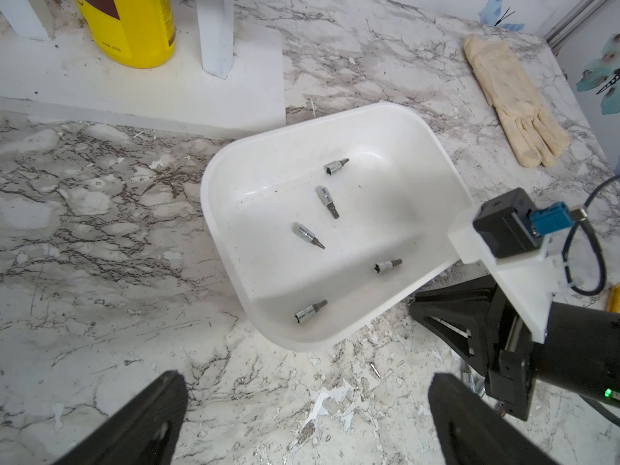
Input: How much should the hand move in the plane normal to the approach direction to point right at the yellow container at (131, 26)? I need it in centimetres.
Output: Left 14.6 cm / up 13.7 cm
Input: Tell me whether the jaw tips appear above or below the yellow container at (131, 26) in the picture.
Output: Below
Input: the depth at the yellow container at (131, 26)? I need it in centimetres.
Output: 21.7 cm
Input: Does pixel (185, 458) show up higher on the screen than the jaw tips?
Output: No
